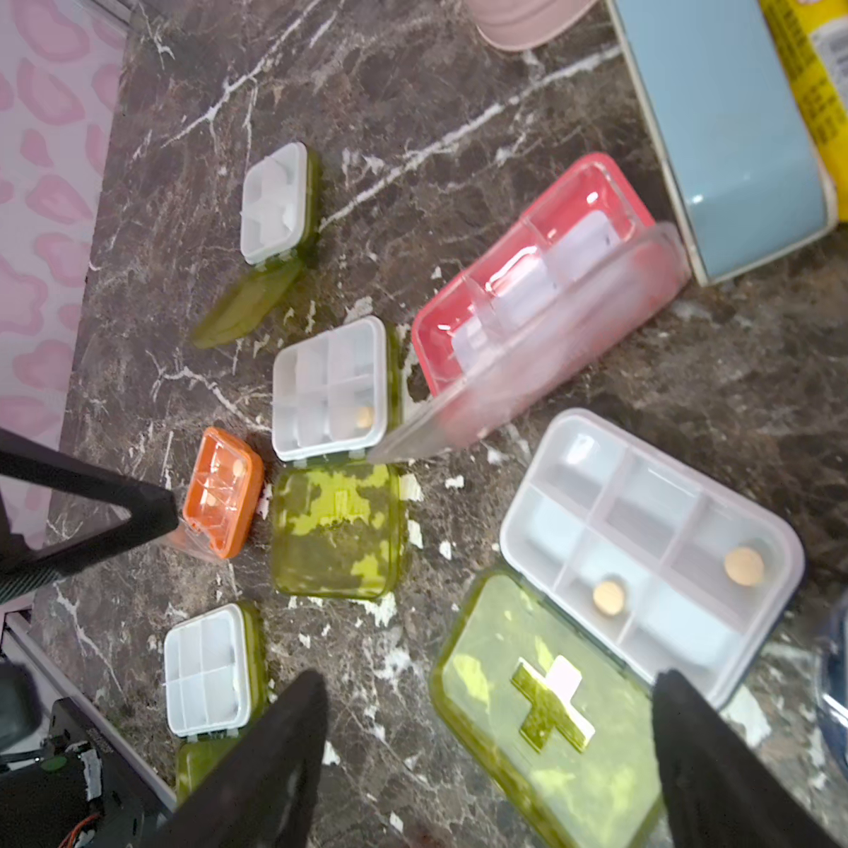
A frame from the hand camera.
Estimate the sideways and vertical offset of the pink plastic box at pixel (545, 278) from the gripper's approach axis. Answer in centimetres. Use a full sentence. To center the pink plastic box at pixel (545, 278) on the tool axis, the gripper moves 2.5 centimetres right and 4.9 centimetres up.
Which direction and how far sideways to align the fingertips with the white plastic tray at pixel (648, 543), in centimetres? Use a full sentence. With respect to the gripper tips, the lateral displacement of the white plastic tray at pixel (648, 543) is 5.5 centimetres right.
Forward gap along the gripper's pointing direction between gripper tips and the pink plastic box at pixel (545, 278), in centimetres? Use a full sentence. The approach depth from the fingertips to the pink plastic box at pixel (545, 278) is about 15.1 centimetres.
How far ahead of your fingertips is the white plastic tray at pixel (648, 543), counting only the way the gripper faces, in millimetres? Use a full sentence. In the gripper's forward direction, the gap from the tips to the white plastic tray at pixel (648, 543) measures 67 millimetres.
